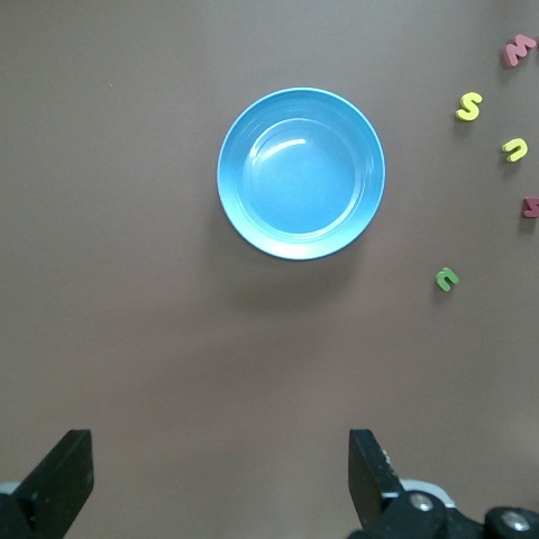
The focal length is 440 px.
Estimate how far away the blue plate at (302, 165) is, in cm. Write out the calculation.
Real span ≈ 19.6 cm
Opposite edges: (300, 88), (300, 258)
Span in pixels = 258 - 88 = 170 px
Depth = focal length × real span / span in pixels = 440 × 19.6 / 170 = 50.7 cm
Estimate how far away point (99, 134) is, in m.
0.519
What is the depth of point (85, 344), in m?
0.566
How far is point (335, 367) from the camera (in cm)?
57.8
